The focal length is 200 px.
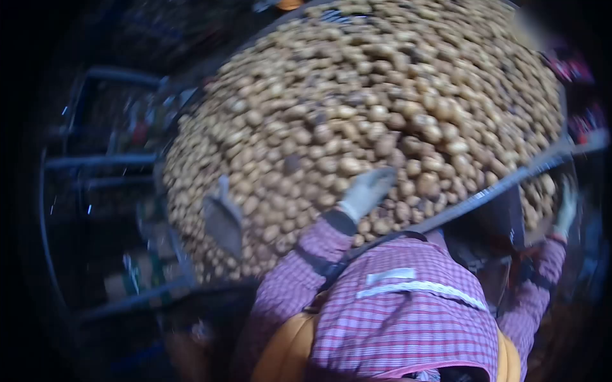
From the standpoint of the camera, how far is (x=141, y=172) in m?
1.860

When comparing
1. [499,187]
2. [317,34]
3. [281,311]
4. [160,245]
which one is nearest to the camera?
[281,311]

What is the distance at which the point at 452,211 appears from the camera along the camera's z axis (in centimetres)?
42.7

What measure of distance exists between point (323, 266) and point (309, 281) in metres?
0.050

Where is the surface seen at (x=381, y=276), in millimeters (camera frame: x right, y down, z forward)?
(102, 117, 237)

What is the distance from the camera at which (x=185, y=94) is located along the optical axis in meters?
1.871

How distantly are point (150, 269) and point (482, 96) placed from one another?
200.7 centimetres

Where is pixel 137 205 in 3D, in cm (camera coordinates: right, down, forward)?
(-179.5, 14.2, 151.2)

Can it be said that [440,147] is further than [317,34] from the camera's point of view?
No

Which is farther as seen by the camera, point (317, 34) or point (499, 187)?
point (317, 34)

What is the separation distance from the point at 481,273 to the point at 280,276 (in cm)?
71.2

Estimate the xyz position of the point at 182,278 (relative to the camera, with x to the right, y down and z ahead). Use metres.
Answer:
(-0.921, 0.637, 1.135)

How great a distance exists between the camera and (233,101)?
2.055 feet

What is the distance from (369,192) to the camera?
15.10 inches

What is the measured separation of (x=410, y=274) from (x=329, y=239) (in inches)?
7.13

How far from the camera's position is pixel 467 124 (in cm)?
36.8

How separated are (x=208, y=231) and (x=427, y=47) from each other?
3.271 ft

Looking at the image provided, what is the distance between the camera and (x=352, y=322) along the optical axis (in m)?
0.175

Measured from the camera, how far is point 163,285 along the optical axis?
1105 mm

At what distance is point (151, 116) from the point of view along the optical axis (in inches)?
67.47

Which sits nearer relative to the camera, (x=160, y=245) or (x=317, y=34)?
(x=317, y=34)

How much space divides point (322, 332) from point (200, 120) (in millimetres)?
965

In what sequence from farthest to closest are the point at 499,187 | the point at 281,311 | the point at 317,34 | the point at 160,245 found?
the point at 160,245, the point at 317,34, the point at 499,187, the point at 281,311
